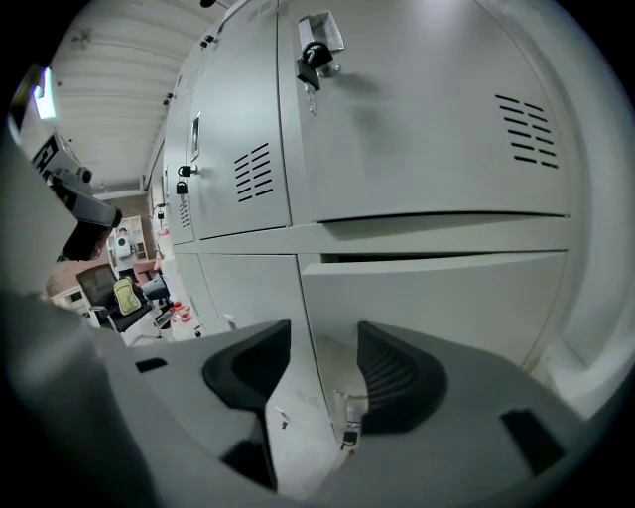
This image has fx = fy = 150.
Question: How far back from the lens is the point at 357,221?
Answer: Approximately 12.1 cm.

Question: Say the depth of the point at 411,149.
Answer: Approximately 8.2 cm.

Question: Compared with the point at 249,318, is the point at 333,140 closer to the camera? Return a boolean.
Answer: True

Question: Work out how far the point at 224,328 is from the camera's viewpoint.
Answer: Approximately 33.0 cm.

Question: How far away does the point at 338,113 sit from the point where this was shot?
Answer: Approximately 9.3 cm.

Question: i need the depth for the point at 393,184
Answer: Approximately 9.4 cm.

